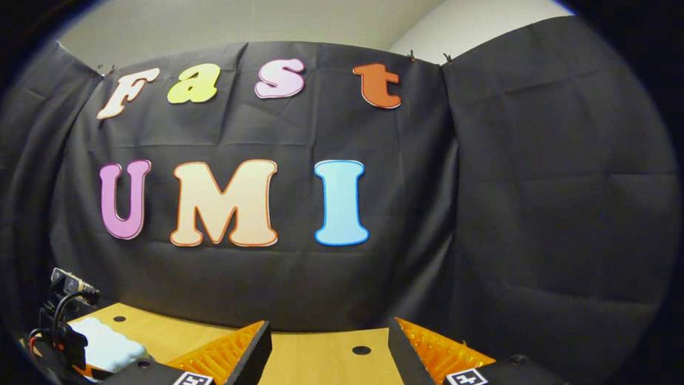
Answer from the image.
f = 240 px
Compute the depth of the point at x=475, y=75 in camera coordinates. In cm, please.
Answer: 81
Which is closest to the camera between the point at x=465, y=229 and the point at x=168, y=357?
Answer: point at x=168, y=357
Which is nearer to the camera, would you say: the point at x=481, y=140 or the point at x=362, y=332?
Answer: point at x=362, y=332
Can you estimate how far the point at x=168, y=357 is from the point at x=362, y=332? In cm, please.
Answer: 65
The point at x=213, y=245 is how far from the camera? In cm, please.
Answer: 65
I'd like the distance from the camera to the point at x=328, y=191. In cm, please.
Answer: 77
